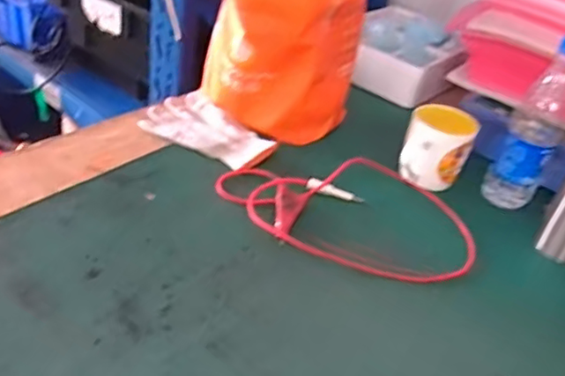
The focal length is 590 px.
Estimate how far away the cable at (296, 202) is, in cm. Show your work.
Edge pixels: (221, 174), (474, 264)
Real size ≈ 33.0 cm
Apparent size = √((474 - 221)² + (264 - 174)²) = 269 px
Depth = focal length · real size / apparent size = 590 · 33.0 / 269 = 72.4 cm
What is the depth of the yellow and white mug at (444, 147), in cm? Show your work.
Edge pixels: (450, 106), (419, 187)
Real size ≈ 11.6 cm
Apparent size = √((450 - 419)² + (187 - 106)²) = 87 px
Depth = focal length · real size / apparent size = 590 · 11.6 / 87 = 78.7 cm
